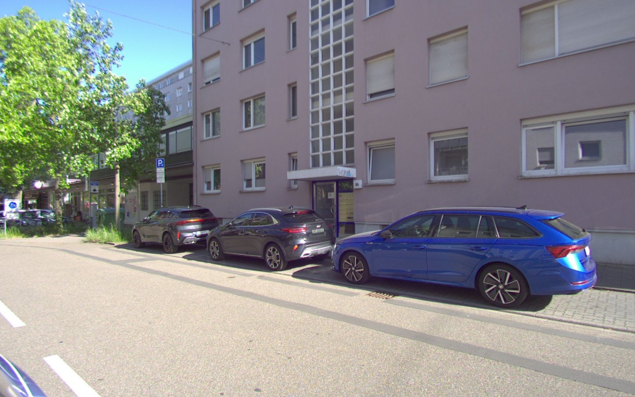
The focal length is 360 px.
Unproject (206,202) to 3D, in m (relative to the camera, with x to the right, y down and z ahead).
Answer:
(-5.79, 0.18, 18.54)

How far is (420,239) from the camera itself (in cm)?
632

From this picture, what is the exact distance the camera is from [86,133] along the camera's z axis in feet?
54.0

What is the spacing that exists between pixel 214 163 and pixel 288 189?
216 inches

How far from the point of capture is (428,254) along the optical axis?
6.14 metres

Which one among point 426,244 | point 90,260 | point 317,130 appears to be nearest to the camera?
point 426,244

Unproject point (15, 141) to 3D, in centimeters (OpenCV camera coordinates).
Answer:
(-1545, -282, 1804)

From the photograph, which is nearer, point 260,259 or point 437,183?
point 260,259

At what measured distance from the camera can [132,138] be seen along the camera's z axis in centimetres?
1890

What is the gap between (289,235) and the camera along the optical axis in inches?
328

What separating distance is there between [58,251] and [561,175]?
1674cm

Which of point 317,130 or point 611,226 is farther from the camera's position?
point 317,130

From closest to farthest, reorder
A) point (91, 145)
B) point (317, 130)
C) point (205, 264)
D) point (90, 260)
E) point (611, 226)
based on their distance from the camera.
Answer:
point (611, 226), point (205, 264), point (90, 260), point (317, 130), point (91, 145)

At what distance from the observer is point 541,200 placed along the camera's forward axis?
29.2 feet

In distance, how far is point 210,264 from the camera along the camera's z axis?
10.3 metres

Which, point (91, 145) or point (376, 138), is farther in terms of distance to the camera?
point (91, 145)

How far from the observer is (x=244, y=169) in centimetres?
1678

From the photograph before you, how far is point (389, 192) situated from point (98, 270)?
8550 mm

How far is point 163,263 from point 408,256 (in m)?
7.31

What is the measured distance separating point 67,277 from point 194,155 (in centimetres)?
1181

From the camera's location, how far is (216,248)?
410 inches

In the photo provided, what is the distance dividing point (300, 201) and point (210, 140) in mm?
7108

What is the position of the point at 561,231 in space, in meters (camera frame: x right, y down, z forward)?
(3.46, 0.45, 5.19)
